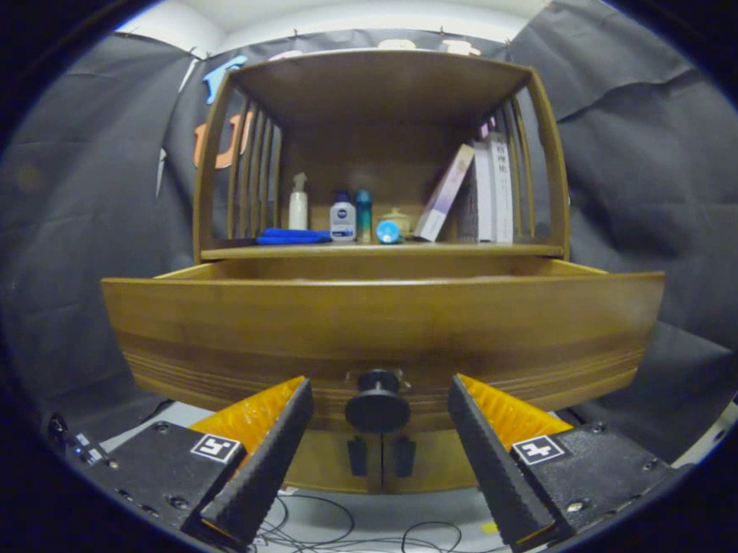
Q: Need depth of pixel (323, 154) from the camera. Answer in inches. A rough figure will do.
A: 26 in.
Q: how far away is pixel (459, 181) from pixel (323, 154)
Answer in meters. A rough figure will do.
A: 0.37 m.
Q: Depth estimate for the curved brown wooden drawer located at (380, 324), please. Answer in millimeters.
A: 155 mm.
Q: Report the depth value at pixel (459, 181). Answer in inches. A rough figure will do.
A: 19 in.
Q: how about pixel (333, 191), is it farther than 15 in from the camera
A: Yes.
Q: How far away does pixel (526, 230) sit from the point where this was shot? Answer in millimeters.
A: 459 mm.
